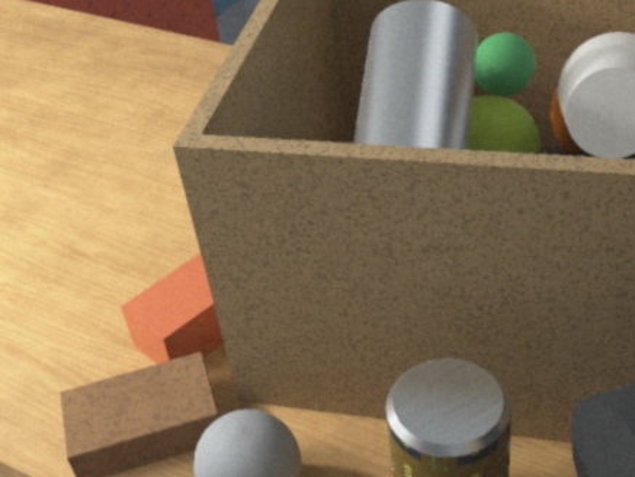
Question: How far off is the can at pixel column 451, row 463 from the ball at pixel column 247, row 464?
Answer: 136 mm.

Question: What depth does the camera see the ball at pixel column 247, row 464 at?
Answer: 568 mm.

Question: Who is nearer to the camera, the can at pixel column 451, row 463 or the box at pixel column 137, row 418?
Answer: The can.

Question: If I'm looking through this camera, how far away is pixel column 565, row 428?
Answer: 615 mm.

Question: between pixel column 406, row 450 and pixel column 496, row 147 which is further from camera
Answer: Pixel column 496, row 147.

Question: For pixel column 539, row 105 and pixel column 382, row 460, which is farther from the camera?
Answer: Pixel column 539, row 105.

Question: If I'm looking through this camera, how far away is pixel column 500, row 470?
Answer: 513 mm.

